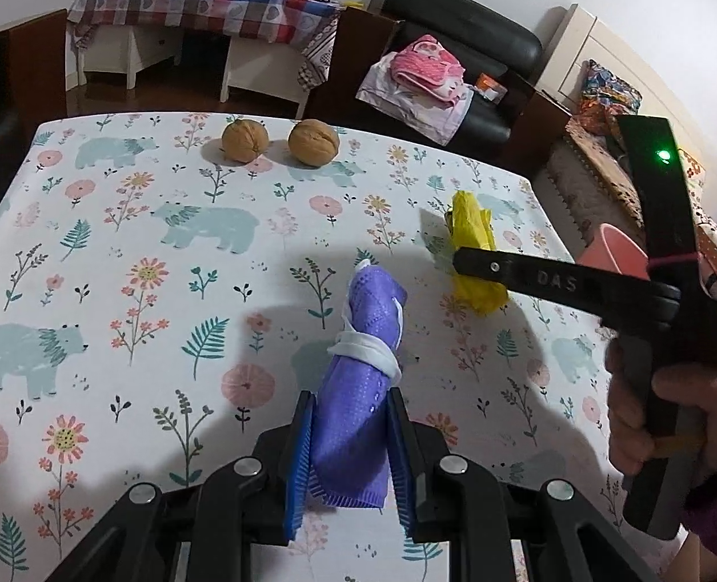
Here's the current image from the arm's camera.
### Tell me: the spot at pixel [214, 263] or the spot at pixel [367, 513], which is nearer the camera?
The spot at pixel [367, 513]

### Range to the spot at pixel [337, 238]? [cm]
About 22.4cm

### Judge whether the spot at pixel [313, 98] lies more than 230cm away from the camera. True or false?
False

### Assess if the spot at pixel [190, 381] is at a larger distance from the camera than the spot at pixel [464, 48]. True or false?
False

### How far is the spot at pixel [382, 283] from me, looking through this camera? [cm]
About 13.6cm

